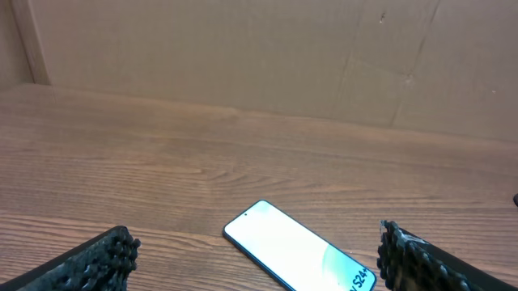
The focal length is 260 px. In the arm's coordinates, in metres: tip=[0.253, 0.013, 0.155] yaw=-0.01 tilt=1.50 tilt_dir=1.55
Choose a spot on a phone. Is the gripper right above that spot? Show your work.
Phone: pixel (306, 263)
Where the gripper would land: below the image
Offset right in the image ~ 0.071 m
Offset up in the image ~ 0.108 m
Image right, in the arm's axes = (cos(yaw), sin(yaw)) = (cos(-0.01), sin(-0.01)) = (1.000, -0.010)
Image up, in the arm's axes = (-sin(yaw), cos(yaw)) = (0.010, 1.000)
Move = offset right * image right + offset up * image up = 0.071 * (1.000, -0.010) + 0.108 * (0.010, 1.000) = (0.072, 0.107) m
New position = tip + move = (0.253, 0.013) + (0.072, 0.107) = (0.325, 0.120) m
Distance to move = sqrt(0.072**2 + 0.107**2) = 0.129 m
Lined up (within 0.02 m)? 0.129 >= 0.02, so no
